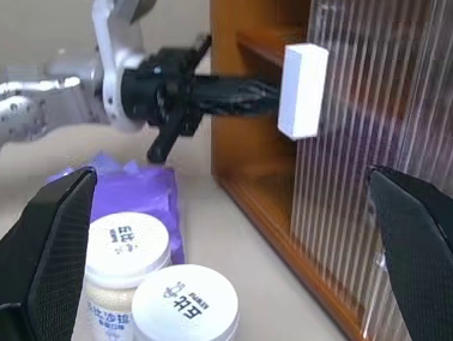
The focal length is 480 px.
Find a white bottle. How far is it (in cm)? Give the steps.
Location: (185, 305)
Opposite edges: (134, 328), (236, 328)
Size in the image = 236 - 134 = 102 px
Physical size ≈ 4.8 cm
Distance = focal length · physical size / size in the image = 480 · 4.8 / 102 = 22.6 cm
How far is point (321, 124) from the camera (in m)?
0.306
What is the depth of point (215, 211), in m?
0.458
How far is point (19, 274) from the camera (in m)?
0.071
